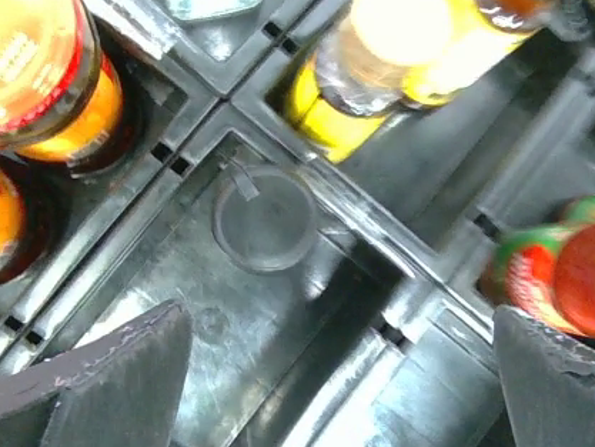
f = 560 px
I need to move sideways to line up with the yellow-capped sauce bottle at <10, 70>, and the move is 0.097 m to the left.
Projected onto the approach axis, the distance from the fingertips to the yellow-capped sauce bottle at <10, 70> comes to 0.059 m.
